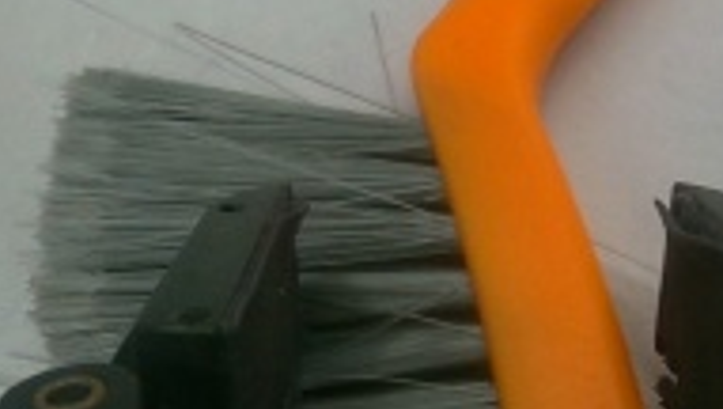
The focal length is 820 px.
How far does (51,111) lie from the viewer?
0.509 ft

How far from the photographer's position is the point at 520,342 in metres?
0.093

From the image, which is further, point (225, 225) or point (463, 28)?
point (463, 28)

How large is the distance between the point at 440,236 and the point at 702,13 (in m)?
0.068

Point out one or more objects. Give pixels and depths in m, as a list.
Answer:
- orange-handled brush (535, 320): 0.093 m

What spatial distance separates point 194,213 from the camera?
12.5 cm

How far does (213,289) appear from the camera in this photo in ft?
0.249

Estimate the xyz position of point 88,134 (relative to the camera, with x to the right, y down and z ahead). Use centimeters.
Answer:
(-4.9, -1.3, 15.0)

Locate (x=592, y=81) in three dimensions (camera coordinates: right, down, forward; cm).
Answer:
(3.9, -2.1, 13.6)

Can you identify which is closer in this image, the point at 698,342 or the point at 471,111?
the point at 698,342

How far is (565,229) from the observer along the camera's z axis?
9.8 centimetres

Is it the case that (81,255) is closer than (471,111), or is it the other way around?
(471,111)

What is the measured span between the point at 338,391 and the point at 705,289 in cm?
4.5

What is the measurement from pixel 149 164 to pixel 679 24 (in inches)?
3.62

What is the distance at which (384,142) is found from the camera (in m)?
0.123

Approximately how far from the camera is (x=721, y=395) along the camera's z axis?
3.20 inches

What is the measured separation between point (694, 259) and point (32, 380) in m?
0.065

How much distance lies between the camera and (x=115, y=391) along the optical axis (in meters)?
0.068
